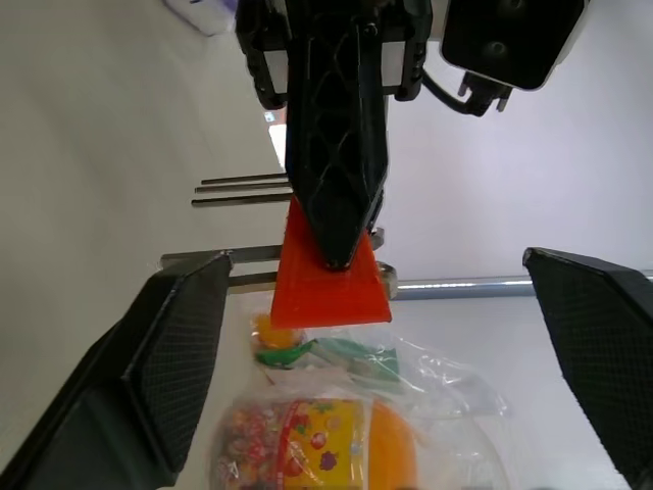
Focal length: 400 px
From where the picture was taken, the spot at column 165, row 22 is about 42.0 centimetres away.
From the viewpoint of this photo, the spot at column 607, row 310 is 7.3 centimetres away.
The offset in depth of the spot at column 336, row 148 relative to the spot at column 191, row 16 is -32.5 centimetres.
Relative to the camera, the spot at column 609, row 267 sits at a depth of 7.9 centimetres.
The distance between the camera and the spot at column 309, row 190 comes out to 11.2 centimetres.
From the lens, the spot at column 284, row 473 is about 45.6 centimetres away.
